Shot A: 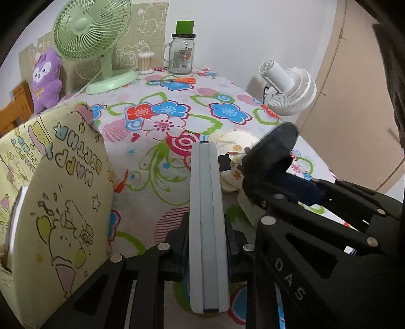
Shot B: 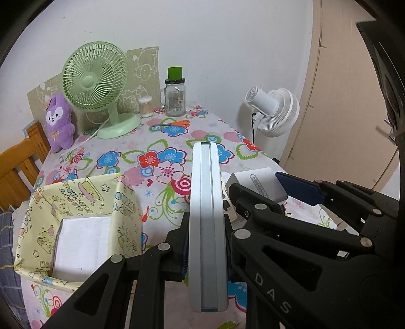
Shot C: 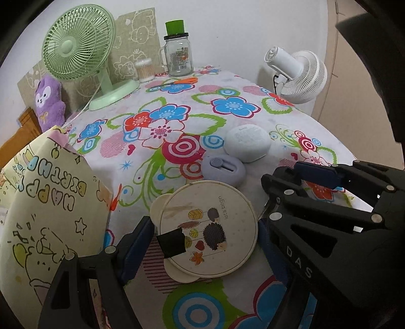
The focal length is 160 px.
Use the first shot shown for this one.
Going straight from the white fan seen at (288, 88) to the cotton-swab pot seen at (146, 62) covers 23.3 inches.
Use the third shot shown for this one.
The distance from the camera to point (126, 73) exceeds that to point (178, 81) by 2.2 inches.
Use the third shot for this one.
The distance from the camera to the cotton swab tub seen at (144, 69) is 15.0 inches.
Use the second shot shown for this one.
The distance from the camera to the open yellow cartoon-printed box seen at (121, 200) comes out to 6.5 inches.
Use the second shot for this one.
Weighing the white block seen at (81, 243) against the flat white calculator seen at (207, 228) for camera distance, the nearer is the flat white calculator.
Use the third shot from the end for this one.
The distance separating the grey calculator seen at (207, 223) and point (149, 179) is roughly 3.9 inches.
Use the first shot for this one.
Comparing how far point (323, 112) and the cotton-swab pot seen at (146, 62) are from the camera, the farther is point (323, 112).
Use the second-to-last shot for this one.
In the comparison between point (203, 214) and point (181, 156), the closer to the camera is point (203, 214).
